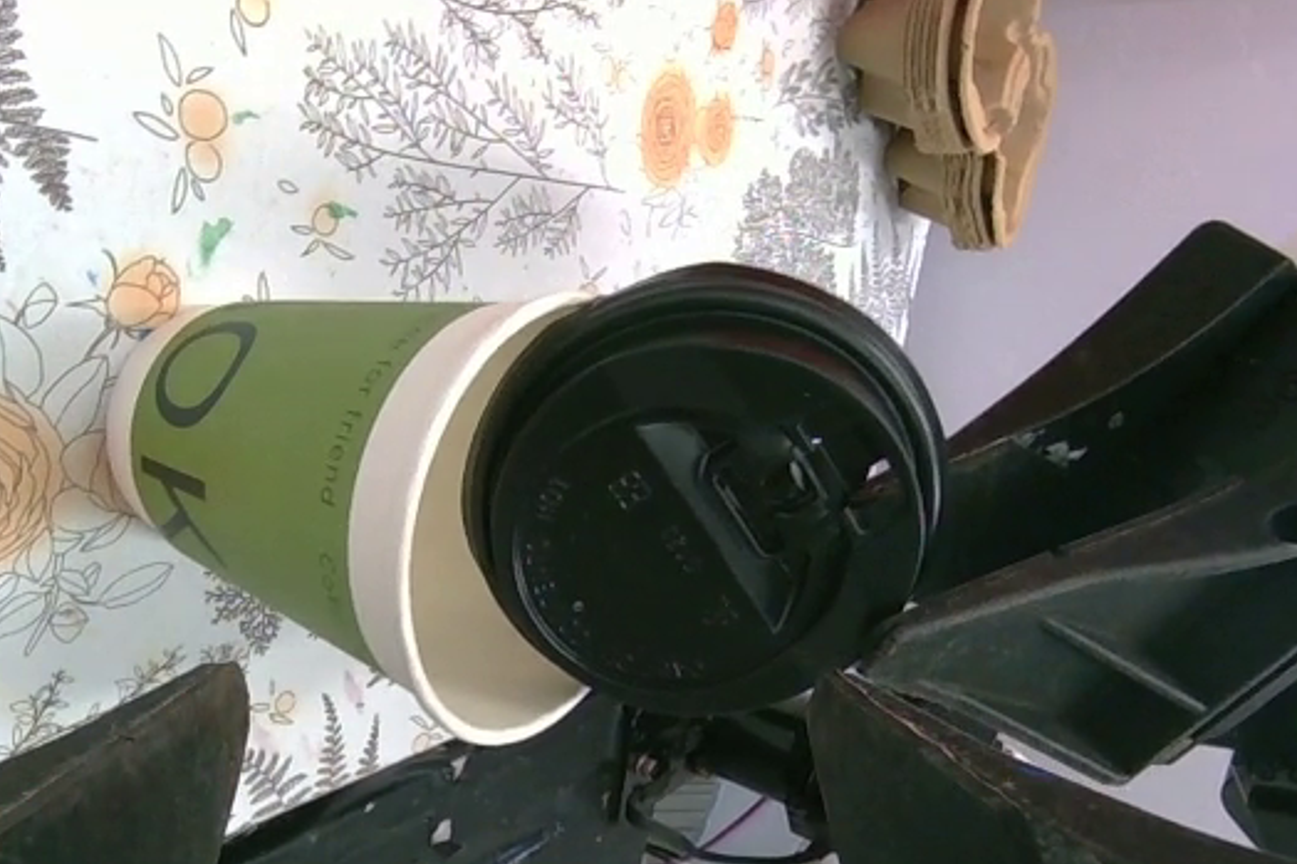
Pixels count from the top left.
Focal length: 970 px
Exceeds 0.2m in width: the black lid?
(1) Yes
(2) No
(2) No
At what distance from the camera does the black lid appear?
(1) 0.175m
(2) 0.358m
(3) 0.513m
(4) 0.250m
(1) 0.175m
